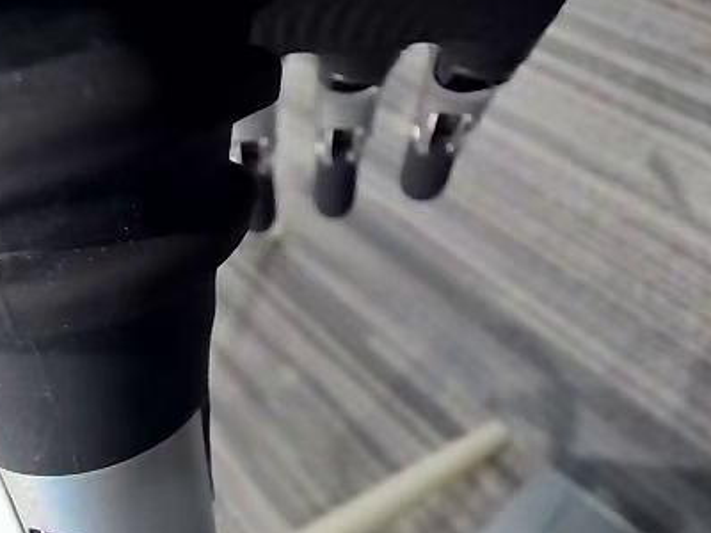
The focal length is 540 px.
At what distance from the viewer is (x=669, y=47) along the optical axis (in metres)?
0.459

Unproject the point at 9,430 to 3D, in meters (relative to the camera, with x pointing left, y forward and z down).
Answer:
(0.036, 0.051, 0.017)

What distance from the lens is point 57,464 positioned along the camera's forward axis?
0.176ft

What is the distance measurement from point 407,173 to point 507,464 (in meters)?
0.478

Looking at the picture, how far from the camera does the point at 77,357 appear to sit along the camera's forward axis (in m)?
0.048

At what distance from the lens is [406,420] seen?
0.622m

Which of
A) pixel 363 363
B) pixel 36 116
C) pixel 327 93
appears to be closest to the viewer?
pixel 36 116

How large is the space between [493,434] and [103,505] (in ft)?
1.734

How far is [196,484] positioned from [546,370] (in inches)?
20.07

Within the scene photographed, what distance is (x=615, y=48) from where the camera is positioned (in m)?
0.477

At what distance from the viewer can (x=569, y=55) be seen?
49.4cm

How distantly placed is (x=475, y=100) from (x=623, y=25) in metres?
0.421

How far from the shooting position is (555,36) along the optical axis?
1.634 feet

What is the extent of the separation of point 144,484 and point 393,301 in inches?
22.05

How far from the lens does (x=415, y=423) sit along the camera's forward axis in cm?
61.7

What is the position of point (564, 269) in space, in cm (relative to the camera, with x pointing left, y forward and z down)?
(-18.3, 51.6, 0.3)

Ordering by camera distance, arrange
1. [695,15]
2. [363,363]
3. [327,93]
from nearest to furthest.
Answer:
[327,93] → [695,15] → [363,363]

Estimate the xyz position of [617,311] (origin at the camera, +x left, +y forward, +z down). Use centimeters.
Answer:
(-21.9, 49.7, 3.9)

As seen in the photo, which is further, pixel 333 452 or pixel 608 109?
pixel 333 452

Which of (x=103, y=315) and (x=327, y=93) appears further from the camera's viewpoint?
(x=327, y=93)

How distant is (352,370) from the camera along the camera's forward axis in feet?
2.159

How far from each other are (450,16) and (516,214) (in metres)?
0.469

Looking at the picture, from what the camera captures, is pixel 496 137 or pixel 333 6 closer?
pixel 333 6
